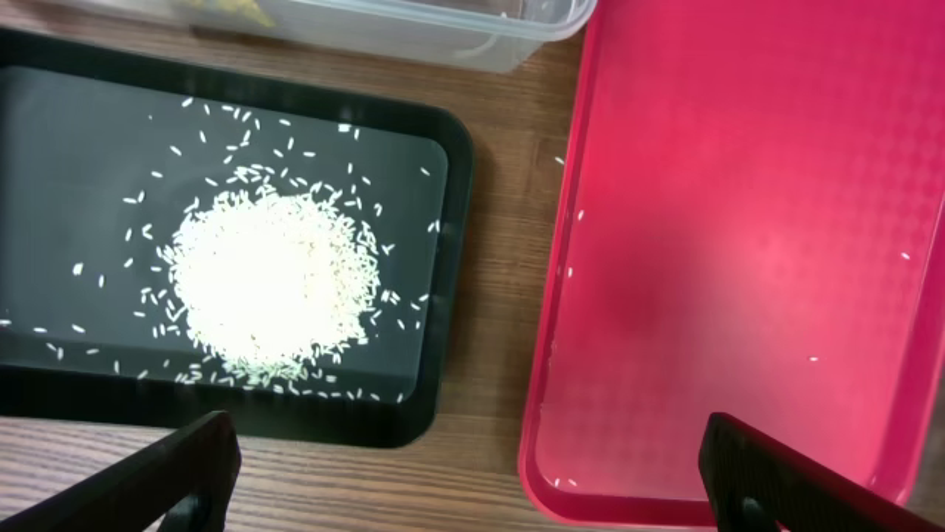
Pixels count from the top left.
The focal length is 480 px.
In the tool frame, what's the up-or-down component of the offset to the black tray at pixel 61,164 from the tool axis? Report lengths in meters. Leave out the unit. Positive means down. -0.008
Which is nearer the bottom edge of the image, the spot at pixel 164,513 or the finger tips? the spot at pixel 164,513
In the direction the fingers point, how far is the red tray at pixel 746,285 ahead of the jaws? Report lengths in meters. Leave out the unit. 0.217
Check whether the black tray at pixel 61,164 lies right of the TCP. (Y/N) N
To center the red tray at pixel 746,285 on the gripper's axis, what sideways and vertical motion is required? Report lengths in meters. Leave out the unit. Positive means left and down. (-0.187, 0.082)
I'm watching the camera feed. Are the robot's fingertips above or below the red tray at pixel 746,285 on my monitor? below
